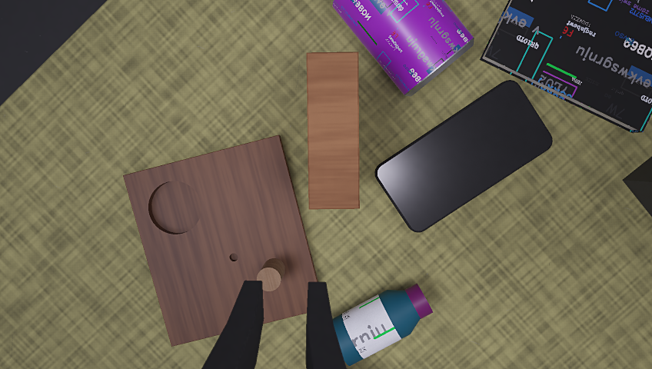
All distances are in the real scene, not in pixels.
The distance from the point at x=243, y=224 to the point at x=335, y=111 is 193 mm.
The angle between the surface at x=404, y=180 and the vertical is 90 degrees.
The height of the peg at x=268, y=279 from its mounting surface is 35 mm.
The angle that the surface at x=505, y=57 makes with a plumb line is 90 degrees.
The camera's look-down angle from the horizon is 86 degrees.
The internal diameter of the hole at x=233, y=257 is 8 mm.
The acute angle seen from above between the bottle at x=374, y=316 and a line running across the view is 29 degrees.
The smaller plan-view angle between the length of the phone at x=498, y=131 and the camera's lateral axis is 34 degrees.
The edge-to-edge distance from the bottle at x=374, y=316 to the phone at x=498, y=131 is 48 mm.
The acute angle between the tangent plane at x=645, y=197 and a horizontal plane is 90 degrees.
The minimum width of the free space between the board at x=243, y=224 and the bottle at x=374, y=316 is 12 mm.
